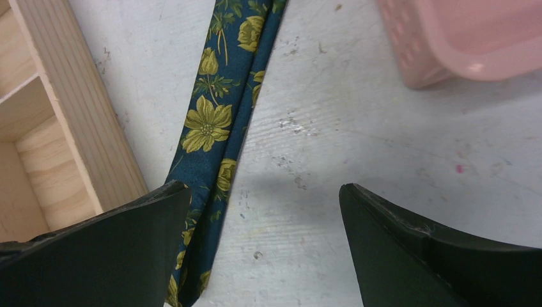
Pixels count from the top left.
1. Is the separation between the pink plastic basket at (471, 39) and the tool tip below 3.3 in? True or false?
false
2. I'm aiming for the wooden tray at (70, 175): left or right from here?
left
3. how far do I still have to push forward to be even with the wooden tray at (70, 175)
roughly 2.4 in
